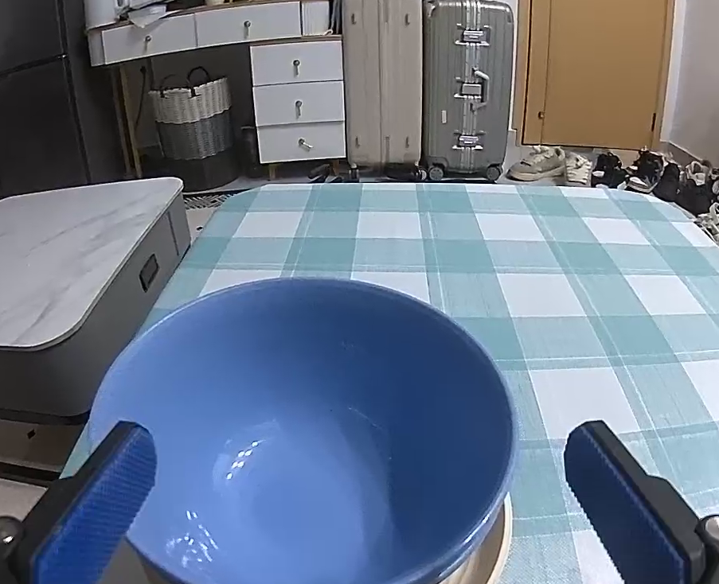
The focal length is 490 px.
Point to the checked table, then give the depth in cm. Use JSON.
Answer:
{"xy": [564, 295], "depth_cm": 45.3}

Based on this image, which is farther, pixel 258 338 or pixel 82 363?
pixel 82 363

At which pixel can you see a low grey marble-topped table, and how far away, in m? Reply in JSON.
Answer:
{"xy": [31, 271], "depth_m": 0.689}

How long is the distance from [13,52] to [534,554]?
2.212 metres

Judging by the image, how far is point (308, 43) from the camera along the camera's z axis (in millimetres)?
1606

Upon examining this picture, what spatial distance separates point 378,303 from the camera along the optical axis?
0.239 metres

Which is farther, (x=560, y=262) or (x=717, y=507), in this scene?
(x=560, y=262)

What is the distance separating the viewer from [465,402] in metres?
0.207

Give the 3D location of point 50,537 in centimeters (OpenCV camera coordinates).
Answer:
(-5.1, 4.1, 6.2)

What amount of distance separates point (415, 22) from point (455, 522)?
174.2 centimetres

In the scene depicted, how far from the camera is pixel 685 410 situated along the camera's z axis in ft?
1.031

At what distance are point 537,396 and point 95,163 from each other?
1.995 m

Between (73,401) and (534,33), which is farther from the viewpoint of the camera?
(534,33)

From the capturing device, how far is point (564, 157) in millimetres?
1895

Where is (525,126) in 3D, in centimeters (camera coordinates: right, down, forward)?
(84.1, -83.1, 227.0)

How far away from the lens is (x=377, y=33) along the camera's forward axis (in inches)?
62.08

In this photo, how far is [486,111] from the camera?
5.702 ft

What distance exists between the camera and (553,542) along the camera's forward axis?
0.792 feet

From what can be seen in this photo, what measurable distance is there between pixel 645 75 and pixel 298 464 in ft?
8.954
